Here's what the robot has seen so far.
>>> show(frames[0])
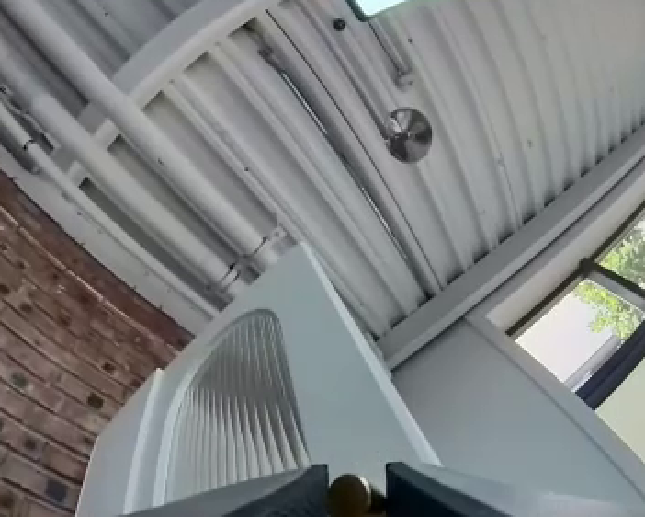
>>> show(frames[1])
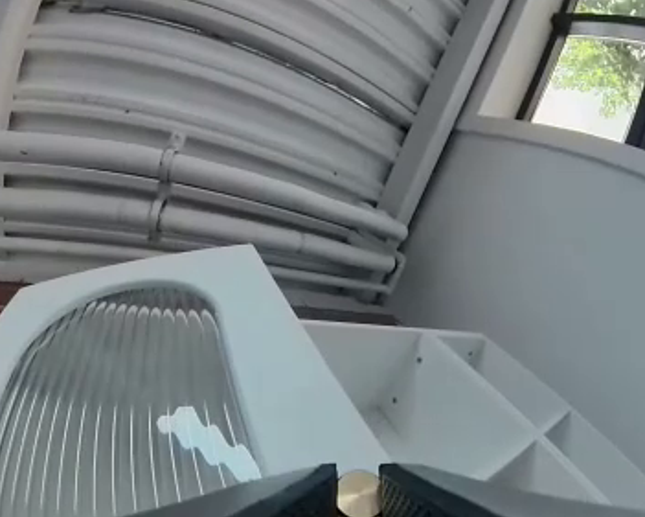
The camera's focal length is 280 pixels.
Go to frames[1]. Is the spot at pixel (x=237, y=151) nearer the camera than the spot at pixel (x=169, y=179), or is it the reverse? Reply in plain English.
That would be the spot at pixel (x=169, y=179).

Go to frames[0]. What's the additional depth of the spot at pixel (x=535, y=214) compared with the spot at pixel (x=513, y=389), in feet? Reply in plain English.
2.1 feet farther.

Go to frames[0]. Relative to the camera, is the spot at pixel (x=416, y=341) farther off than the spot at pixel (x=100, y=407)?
yes

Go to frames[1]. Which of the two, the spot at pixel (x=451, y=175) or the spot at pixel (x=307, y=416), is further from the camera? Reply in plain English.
The spot at pixel (x=451, y=175), by depth.

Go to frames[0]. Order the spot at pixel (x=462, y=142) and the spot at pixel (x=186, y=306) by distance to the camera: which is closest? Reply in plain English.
Closer: the spot at pixel (x=186, y=306)

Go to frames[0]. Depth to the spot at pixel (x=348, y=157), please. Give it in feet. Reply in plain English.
That's 4.6 feet.

